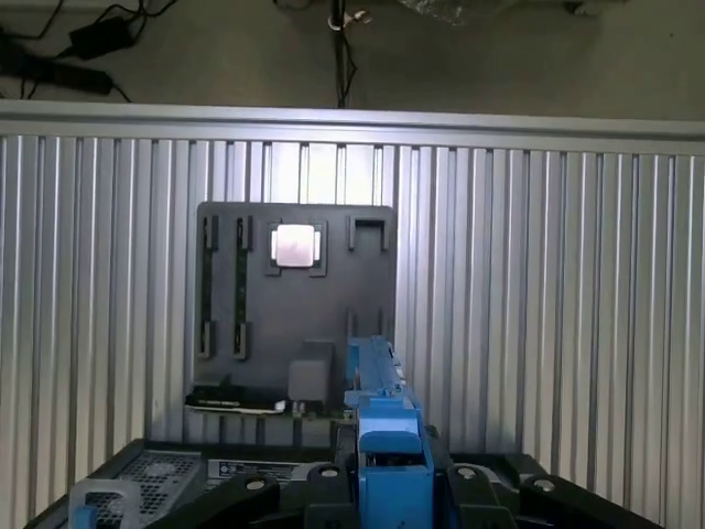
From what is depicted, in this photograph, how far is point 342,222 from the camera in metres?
0.450

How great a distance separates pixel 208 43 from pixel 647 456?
4.713 feet

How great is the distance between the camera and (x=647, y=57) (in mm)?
1340

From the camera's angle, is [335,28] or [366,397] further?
[335,28]

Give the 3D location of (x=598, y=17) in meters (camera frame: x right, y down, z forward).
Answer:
(0.772, -0.789, 1.340)

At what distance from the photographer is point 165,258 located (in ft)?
1.496

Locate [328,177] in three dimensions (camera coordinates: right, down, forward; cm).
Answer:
(-2.4, -9.7, 46.0)

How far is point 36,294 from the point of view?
0.457 metres

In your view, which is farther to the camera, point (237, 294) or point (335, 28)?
point (335, 28)

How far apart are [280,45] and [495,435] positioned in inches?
49.79

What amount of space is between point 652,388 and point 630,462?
0.083 meters

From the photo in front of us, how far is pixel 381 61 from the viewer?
4.309ft

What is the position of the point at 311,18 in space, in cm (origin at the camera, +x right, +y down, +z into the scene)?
(-12.4, -76.9, 131.6)

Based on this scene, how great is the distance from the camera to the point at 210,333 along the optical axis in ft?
1.428

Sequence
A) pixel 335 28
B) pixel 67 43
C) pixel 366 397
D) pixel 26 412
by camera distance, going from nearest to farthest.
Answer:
pixel 366 397, pixel 26 412, pixel 335 28, pixel 67 43

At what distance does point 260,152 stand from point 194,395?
251 millimetres

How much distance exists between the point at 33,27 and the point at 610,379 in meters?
1.694

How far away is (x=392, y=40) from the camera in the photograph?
131.6 centimetres

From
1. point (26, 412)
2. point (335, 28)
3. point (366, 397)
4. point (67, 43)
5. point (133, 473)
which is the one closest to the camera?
point (366, 397)

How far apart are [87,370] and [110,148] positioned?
0.778 feet

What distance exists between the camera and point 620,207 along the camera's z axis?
1.530 feet

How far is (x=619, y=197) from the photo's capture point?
46.7 cm

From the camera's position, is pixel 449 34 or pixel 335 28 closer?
pixel 335 28
